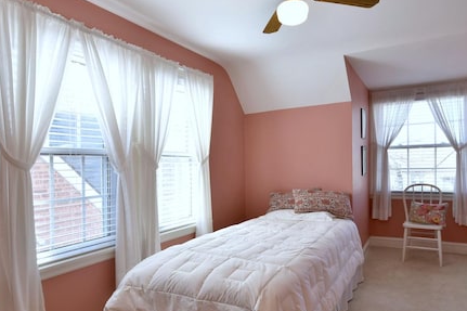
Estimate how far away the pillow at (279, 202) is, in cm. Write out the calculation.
Opposite edges: (268, 201), (294, 201)
True size ≈ 32.7 cm
Size in pixels = 294 - 268 = 26 px
Focal length ≈ 290 px
Distance from the camera = focal length * true size / size in pixels = 290 * 32.7 / 26 = 364.7 cm
